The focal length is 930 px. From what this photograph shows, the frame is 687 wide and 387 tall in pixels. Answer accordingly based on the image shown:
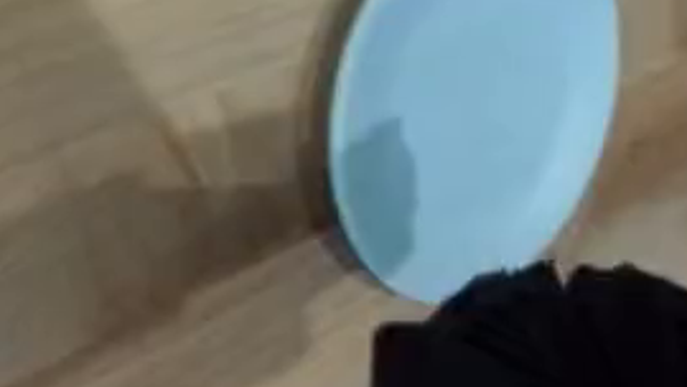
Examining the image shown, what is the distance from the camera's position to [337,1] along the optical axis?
0.224m

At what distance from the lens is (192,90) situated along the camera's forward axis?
8.04 inches

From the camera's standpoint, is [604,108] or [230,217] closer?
[230,217]

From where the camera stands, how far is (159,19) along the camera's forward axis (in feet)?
0.639

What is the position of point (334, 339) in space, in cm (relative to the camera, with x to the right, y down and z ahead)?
(-0.2, 4.0, 25.4)

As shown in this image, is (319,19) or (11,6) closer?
(11,6)

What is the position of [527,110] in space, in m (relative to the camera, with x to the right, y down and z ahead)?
(0.055, -0.024, 0.275)

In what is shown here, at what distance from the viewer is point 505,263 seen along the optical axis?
0.283 m

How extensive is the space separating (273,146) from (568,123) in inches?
4.26

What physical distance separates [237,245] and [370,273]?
0.136 feet

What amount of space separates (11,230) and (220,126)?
0.169ft

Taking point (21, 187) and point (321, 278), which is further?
point (321, 278)

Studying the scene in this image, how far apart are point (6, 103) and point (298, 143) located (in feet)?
0.240

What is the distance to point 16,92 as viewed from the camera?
0.179 metres

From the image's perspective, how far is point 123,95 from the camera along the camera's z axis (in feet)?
0.637

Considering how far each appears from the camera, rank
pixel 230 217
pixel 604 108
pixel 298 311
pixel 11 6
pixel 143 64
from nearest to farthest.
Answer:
pixel 11 6 < pixel 143 64 < pixel 230 217 < pixel 298 311 < pixel 604 108

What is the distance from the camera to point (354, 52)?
22.3cm

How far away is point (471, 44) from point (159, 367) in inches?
4.65

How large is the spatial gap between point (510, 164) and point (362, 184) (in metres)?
0.060

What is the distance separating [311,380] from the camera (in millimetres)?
253

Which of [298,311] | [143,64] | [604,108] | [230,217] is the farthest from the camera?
[604,108]

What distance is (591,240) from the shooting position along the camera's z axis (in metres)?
0.324

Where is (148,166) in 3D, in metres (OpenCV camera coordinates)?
(-0.042, -0.006, 0.202)
